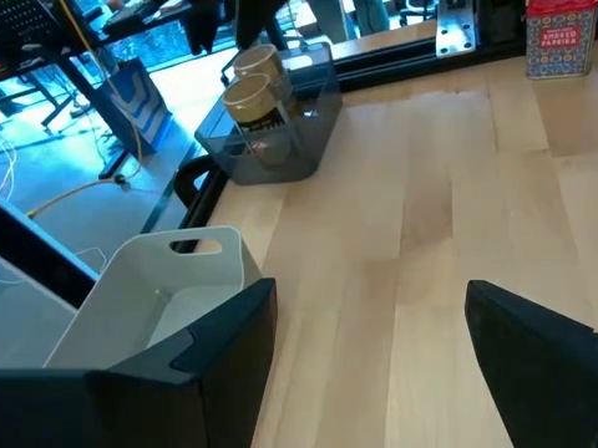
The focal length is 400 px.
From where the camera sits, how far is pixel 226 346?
0.070 m

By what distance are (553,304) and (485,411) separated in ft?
0.310

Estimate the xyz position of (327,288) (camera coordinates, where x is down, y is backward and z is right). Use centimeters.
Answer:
(5.9, -36.7, 2.6)

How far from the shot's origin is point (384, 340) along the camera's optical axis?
0.312 meters

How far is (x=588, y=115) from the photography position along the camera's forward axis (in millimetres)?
386

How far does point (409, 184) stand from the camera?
41.6cm

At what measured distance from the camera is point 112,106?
2596 millimetres

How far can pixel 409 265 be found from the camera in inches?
13.78

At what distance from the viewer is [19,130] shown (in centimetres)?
383.2

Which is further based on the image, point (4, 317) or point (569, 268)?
point (4, 317)

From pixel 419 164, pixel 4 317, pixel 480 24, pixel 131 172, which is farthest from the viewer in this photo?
pixel 131 172

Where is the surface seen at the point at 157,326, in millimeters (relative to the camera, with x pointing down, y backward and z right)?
(103, -413, -142)

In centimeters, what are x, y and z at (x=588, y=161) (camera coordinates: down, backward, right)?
(-5.8, -34.9, 26.4)

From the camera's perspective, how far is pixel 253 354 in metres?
0.085

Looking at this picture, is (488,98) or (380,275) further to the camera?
(488,98)

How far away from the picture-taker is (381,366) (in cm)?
29.8

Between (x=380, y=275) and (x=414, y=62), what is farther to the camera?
(x=414, y=62)

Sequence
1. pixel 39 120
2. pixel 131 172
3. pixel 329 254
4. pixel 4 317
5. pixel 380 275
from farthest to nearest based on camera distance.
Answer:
pixel 39 120 → pixel 131 172 → pixel 4 317 → pixel 329 254 → pixel 380 275

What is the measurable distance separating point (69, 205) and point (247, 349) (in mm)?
3044

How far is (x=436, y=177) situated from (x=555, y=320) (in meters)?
0.353

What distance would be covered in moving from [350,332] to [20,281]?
2.485 m

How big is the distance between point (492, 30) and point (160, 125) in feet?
8.901

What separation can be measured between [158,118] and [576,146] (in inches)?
113.29
